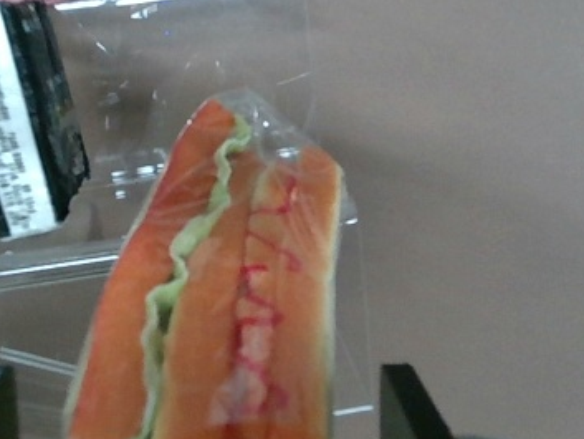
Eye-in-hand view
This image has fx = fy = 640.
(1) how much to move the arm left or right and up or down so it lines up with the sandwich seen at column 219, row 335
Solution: Right: 0.5 cm, up: 2.1 cm.
